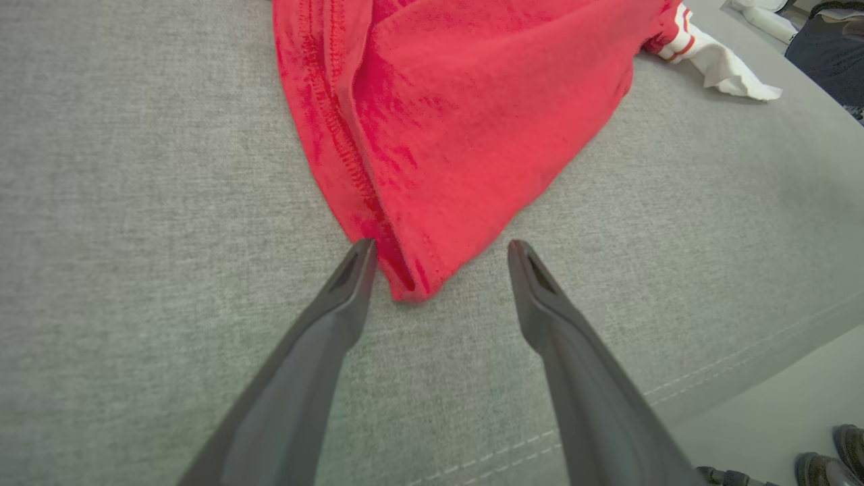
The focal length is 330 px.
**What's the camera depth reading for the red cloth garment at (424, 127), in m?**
0.124

